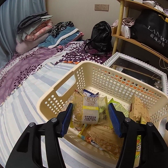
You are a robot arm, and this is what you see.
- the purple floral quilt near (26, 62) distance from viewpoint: 68.5 centimeters
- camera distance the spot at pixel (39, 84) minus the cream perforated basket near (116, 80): 15.2 centimeters
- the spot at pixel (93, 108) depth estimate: 10.0 centimeters
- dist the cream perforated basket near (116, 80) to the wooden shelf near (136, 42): 45.6 centimeters
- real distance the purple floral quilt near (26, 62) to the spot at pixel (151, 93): 101.0 centimeters
